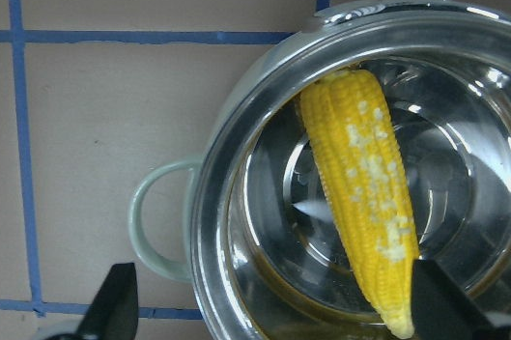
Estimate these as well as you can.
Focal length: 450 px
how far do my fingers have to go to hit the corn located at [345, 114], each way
0.052 m right, 0.044 m up, 0.109 m forward
